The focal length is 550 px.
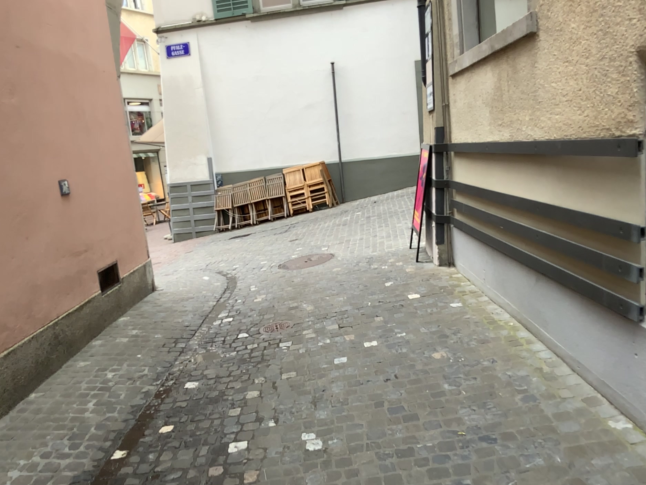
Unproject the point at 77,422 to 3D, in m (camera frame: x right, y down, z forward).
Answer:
(-1.50, 1.10, 3.34)

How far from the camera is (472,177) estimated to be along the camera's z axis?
15.4 feet

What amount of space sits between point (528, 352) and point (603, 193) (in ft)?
3.94

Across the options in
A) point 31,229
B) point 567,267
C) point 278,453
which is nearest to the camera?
point 278,453

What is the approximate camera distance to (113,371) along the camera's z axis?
4.12 m

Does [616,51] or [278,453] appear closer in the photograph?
[616,51]

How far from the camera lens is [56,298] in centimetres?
419

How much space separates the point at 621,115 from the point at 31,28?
4.13 metres

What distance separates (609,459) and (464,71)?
3279 mm

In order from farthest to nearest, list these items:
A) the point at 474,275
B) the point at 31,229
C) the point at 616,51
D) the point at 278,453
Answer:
the point at 474,275 → the point at 31,229 → the point at 278,453 → the point at 616,51

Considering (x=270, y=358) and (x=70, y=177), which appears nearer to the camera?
(x=270, y=358)

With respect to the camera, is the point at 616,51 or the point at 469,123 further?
the point at 469,123

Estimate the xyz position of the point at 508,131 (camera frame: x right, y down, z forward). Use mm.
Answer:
(1278, -767, 3793)

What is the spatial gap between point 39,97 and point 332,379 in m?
3.08

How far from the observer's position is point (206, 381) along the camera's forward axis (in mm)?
3839

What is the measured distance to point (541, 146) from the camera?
10.4 ft

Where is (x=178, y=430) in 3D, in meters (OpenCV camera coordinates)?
(-0.84, 1.09, 3.18)

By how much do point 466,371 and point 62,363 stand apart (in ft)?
9.93

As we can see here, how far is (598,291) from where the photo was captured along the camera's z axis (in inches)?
108

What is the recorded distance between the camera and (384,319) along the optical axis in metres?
4.44

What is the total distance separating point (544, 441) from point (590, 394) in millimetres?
504

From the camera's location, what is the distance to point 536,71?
325cm

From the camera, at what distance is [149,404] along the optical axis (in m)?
3.56
